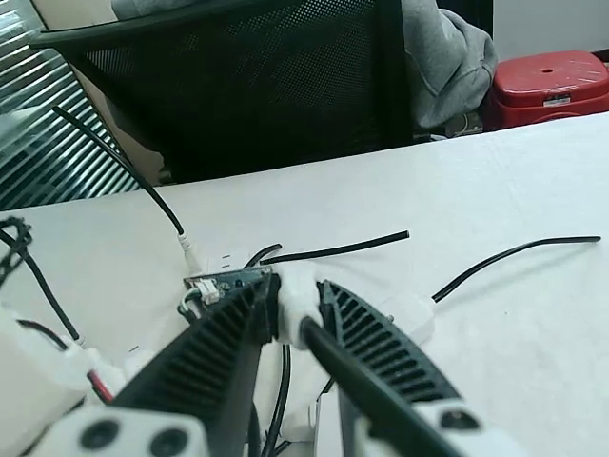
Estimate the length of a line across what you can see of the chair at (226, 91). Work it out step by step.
Actual size ≈ 39.7 cm
Edge pixels: (102, 91), (408, 91)
Size in pixels = 408 - 102 = 306 px
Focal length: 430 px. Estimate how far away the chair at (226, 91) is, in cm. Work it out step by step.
Depth = focal length · actual size / size in pixels = 430 · 39.7 / 306 = 55.8 cm
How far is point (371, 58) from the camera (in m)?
0.526
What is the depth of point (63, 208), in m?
0.567
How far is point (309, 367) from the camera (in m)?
0.282
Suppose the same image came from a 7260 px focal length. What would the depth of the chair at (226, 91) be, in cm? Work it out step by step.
Depth = focal length · actual size / size in pixels = 7260 · 39.7 / 306 = 941.9 cm
